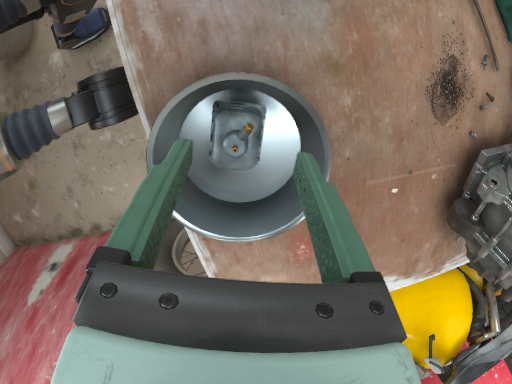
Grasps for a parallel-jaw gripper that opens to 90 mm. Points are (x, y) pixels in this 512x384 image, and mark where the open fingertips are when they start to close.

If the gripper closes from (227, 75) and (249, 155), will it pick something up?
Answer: No

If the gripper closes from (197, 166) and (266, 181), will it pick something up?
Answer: No

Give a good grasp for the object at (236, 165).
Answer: [[200, 131], [274, 140]]

